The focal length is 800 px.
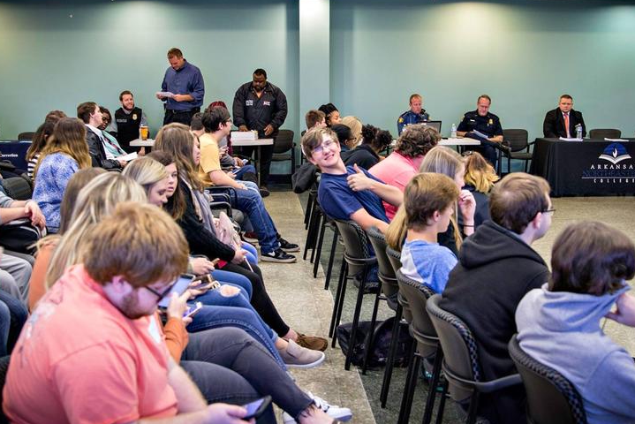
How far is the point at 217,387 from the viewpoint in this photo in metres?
2.52

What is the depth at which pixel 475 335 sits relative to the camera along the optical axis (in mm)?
2572

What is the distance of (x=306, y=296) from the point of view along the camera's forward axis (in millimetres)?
5513

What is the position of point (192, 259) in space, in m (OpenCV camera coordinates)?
(-0.57, 0.21, 3.68)

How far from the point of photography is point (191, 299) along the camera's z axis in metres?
3.42

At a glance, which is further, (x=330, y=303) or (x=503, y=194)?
(x=330, y=303)

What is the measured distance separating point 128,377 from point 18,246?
10.2 feet

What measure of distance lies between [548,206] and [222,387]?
4.11ft

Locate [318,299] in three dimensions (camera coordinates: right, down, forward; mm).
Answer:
(6, 587, 5442)

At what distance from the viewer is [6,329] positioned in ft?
11.5

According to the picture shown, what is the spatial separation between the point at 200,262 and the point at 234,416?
66.7 inches

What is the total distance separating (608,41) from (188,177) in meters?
10.0

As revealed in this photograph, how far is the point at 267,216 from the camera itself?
6.65 meters

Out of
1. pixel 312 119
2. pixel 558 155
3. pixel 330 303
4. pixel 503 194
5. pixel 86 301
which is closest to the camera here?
pixel 86 301

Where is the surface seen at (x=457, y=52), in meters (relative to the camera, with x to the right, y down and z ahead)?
(2.15, -2.44, 12.16)

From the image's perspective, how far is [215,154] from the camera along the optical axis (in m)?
6.45

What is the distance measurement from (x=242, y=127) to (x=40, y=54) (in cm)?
351

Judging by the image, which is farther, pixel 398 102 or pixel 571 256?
pixel 398 102

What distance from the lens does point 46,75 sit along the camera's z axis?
11826 mm

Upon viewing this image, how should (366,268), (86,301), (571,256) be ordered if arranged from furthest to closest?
(366,268), (571,256), (86,301)

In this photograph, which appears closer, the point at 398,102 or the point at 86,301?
the point at 86,301

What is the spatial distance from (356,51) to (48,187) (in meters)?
7.88

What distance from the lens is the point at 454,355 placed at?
2.57 m
